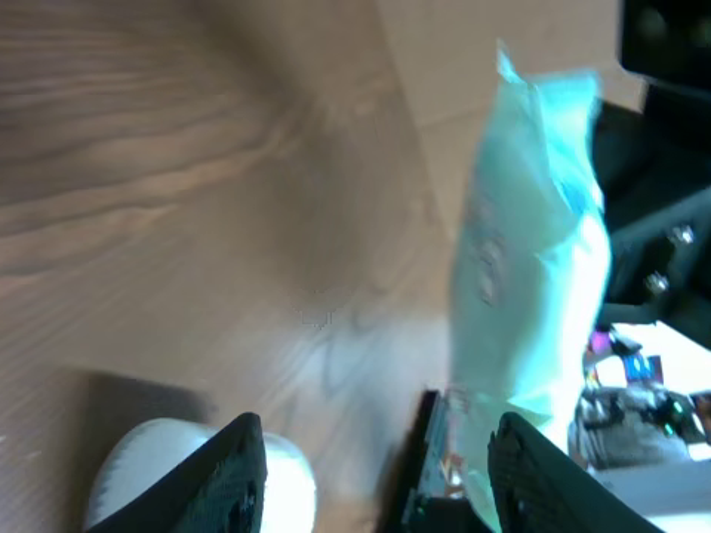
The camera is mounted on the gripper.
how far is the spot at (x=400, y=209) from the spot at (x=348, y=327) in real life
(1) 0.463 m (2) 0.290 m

(2) 0.290 m

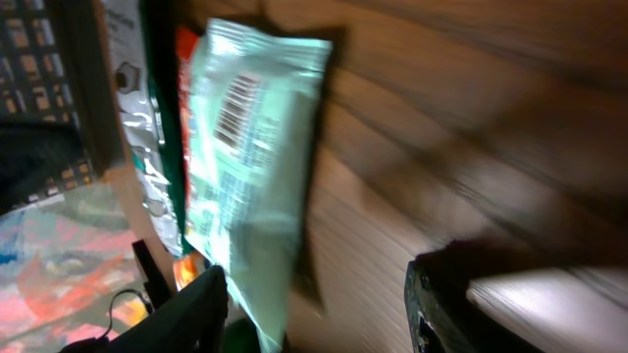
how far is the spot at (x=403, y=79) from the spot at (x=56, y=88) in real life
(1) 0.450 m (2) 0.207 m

(1) 0.450 m

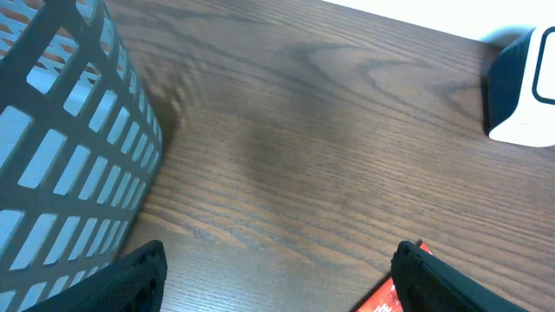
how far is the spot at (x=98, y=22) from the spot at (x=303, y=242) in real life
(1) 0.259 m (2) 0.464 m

(1) 0.259 m

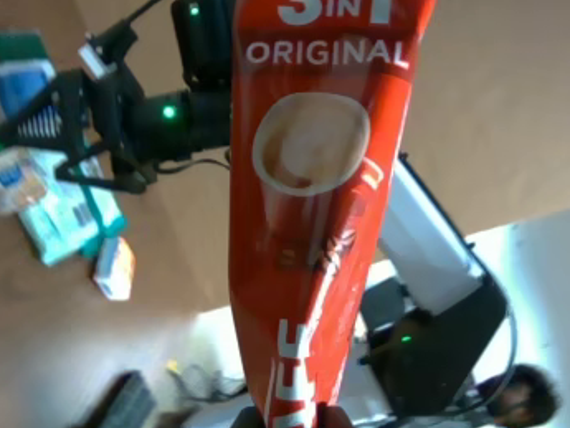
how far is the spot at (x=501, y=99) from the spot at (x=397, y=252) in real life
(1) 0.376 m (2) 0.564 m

(2) 0.564 m

